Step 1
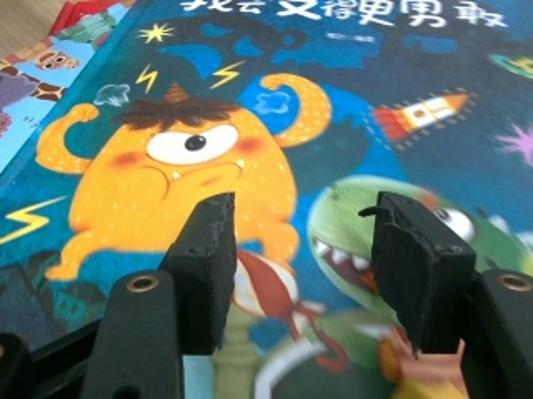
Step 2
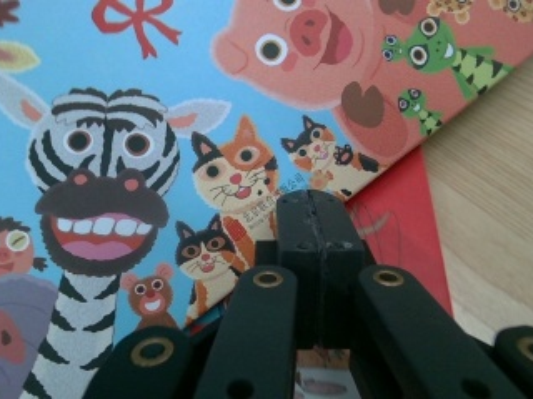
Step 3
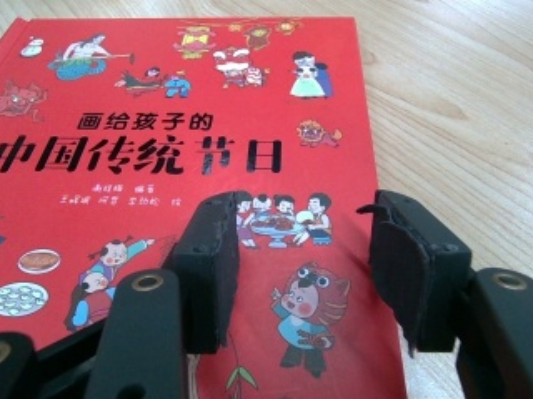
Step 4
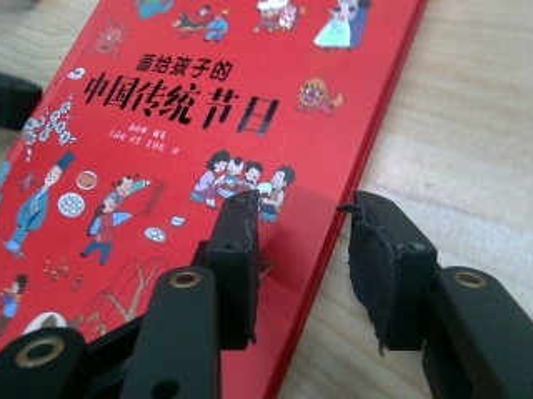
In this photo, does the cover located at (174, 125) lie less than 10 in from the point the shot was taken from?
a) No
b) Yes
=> b
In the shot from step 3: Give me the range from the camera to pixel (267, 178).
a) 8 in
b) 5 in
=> b
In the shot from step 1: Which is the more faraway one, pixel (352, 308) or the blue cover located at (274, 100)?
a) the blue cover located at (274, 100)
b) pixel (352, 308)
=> a
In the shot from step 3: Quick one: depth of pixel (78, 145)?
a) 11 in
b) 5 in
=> b
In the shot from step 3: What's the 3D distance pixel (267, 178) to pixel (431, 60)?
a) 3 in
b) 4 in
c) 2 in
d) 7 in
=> b
